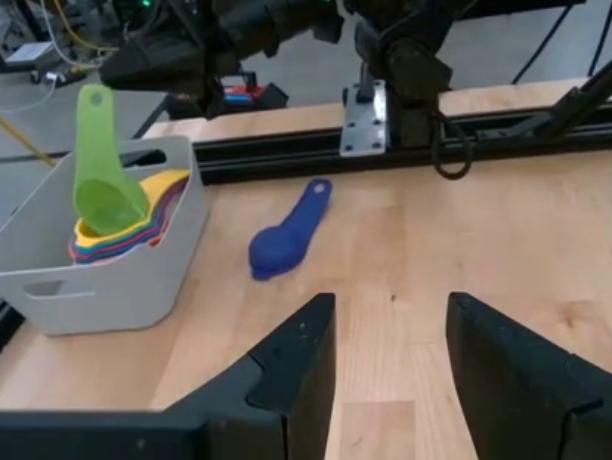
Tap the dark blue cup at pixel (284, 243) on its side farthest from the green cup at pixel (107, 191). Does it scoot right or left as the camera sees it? left
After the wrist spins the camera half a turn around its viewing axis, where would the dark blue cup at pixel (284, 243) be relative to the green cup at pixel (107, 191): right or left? left
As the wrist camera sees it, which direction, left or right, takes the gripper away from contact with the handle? right
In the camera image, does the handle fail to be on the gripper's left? no
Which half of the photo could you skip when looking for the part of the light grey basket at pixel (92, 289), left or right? right
